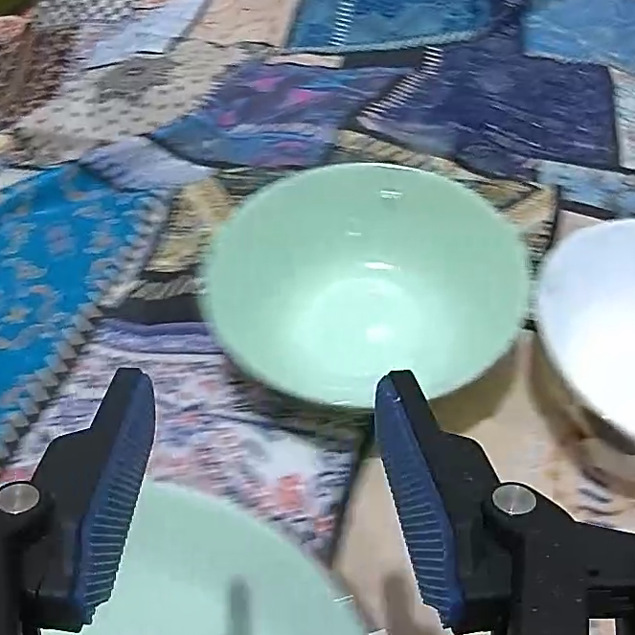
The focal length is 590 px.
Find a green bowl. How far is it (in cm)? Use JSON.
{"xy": [349, 276], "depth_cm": 31.5}
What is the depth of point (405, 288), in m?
0.303
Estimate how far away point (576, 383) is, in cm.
20.2
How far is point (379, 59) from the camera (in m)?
0.621
